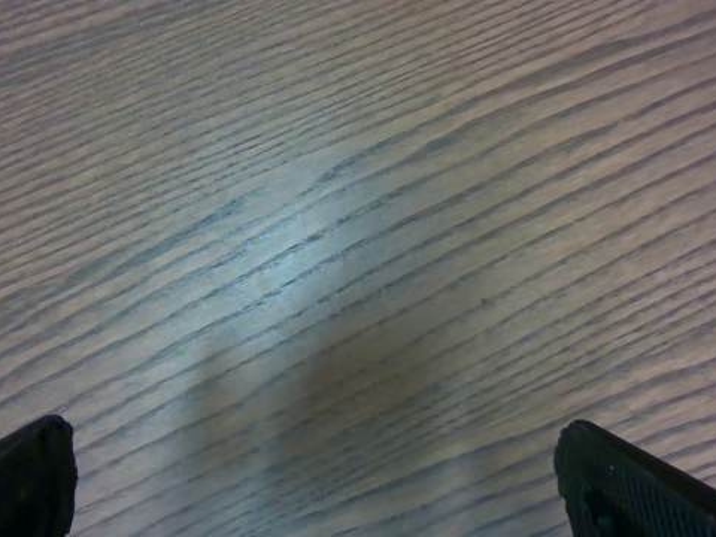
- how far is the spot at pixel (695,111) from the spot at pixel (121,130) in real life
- about 9.0 inches
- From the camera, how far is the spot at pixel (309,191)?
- about 7.4 inches
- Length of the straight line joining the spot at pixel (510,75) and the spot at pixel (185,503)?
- about 8.2 inches
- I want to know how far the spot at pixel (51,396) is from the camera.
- about 6.9 inches
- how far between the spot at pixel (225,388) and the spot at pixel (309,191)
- about 3.2 inches
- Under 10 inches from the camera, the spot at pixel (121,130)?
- yes
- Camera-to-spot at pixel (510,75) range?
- about 7.8 inches
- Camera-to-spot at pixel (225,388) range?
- about 7.1 inches
